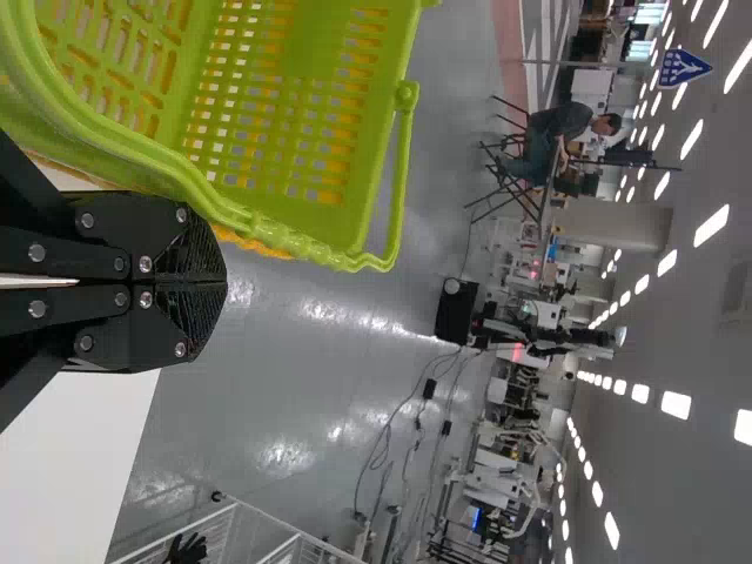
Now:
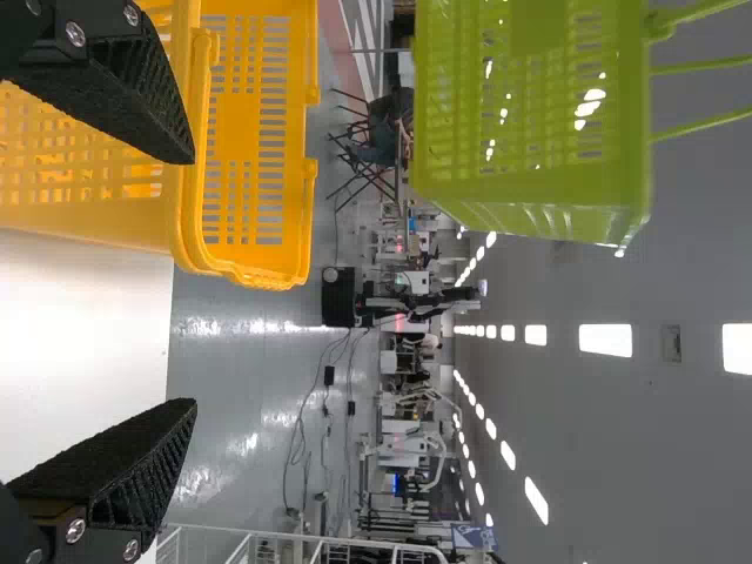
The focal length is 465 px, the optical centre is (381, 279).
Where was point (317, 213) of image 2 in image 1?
[451, 221]
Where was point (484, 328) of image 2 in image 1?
[613, 381]
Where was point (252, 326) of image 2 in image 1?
[357, 319]
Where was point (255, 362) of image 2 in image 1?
[353, 357]
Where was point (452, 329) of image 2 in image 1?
[575, 374]
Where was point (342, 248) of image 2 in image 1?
[471, 262]
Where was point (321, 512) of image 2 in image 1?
[390, 526]
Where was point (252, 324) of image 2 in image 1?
[357, 318]
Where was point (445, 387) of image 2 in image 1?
[555, 433]
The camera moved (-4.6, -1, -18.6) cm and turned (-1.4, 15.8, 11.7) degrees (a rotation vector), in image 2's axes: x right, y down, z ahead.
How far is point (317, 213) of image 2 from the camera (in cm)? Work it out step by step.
Same point in image 1: (451, 221)
Lens distortion: small
Corrected for the turn = (451, 221) rotated by (1.4, -15.8, -11.7) degrees = (308, 210)
Disparity in x = 308 - 317 = -9 px, too small to triangulate
Estimated depth: about 430.2 cm
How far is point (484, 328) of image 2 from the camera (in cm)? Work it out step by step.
Same point in image 1: (613, 381)
Lens distortion: small
Corrected for the turn = (613, 381) rotated by (1.4, -15.8, -11.7) degrees = (482, 328)
Disparity in x = 482 - 484 = -2 px, too small to triangulate
Estimated depth: about 843.4 cm
